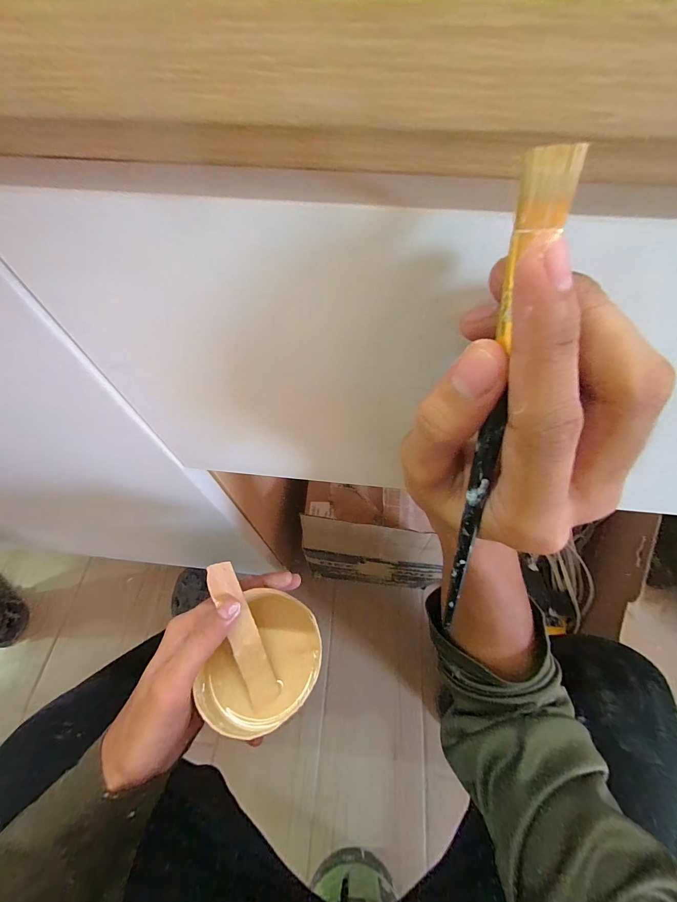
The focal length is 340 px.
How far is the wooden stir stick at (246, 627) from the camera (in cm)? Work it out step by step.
Edge pixels: (215, 563), (269, 704)
Actual size parallel to the image plane ≈ 10.7 cm
Size in the image = √((269 - 215)² + (704 - 563)²) = 151 px
Distance from the camera = focal length × actual size / size in the image = 340 × 10.7 / 151 = 24.1 cm
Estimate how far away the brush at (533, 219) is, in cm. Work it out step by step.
Edge pixels: (551, 145), (551, 632)
Actual size parallel to the image plane ≈ 16.3 cm
Size in the image = 632 - 145 = 487 px
Distance from the camera = focal length × actual size / size in the image = 340 × 16.3 / 487 = 11.4 cm
